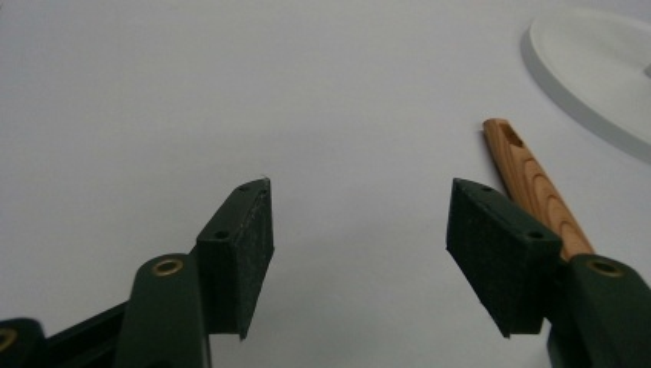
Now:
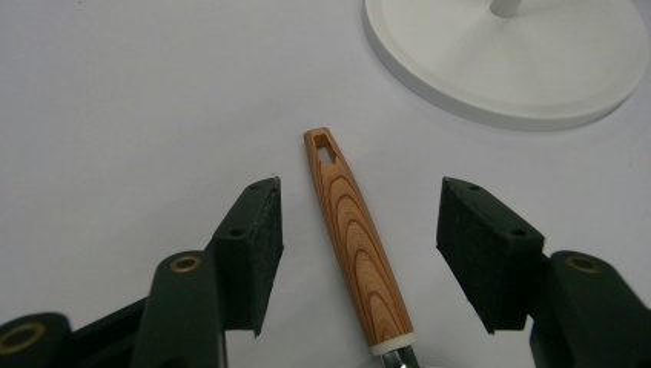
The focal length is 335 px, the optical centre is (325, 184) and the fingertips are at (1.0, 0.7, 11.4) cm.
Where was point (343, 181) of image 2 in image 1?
[534, 163]
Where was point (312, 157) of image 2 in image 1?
[497, 140]
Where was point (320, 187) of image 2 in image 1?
[510, 164]
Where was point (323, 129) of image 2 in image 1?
[504, 121]
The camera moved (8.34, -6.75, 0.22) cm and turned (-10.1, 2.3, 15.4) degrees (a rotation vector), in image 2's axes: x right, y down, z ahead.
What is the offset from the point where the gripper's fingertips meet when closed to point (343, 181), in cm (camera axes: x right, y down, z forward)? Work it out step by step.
Match in image 1: (534, 163)
Lens distortion: small
With the camera's turn undone = (534, 163) rotated by (10.1, -2.3, -15.4) degrees = (503, 50)
Shift in x = 503 - 343 = 160 px
Pixels from centre = 503 - 325 = 178 px
Depth = (focal length * move right - pixels from centre * move ahead) / shift = (335 * 8.34 - 178 * 0.22) / 160 = (2793.9 - 39.16) / 160 = 2754.74 / 160 = 17.2 cm
Right of the camera = (x - centre x) * depth / focal length = (343 - 325) * 17.2 / 335 = 0.9 cm
Down from the camera = (y - centre y) * depth / focal length = (181 - 184) * 17.2 / 335 = -0.2 cm
From the fingertips = (right, down, depth) - fingertips = (0.9, -0.2, 17.2) - (1.0, 0.7, 11.4) = (-0.1, -0.9, 5.8) cm
Between the fingers? no
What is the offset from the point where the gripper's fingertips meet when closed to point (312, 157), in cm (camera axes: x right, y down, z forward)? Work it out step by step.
Match in image 1: (497, 140)
Lens distortion: small
With the camera's turn undone = (497, 140) rotated by (10.1, -2.3, -15.4) degrees = (462, 35)
Shift in x = 462 - 312 = 150 px
Pixels from centre = 462 - 325 = 137 px
Depth = (focal length * move right - pixels from centre * move ahead) / shift = (335 * 8.34 - 137 * 0.22) / 150 = (2793.9 - 30.14) / 150 = 2763.76 / 150 = 18.4 cm
Right of the camera = (x - centre x) * depth / focal length = (312 - 325) * 18.4 / 335 = -0.7 cm
Down from the camera = (y - centre y) * depth / focal length = (157 - 184) * 18.4 / 335 = -1.5 cm
From the fingertips = (right, down, depth) - fingertips = (-0.7, -1.5, 18.4) - (1.0, 0.7, 11.4) = (-1.7, -2.2, 7.0) cm
Between the fingers? no
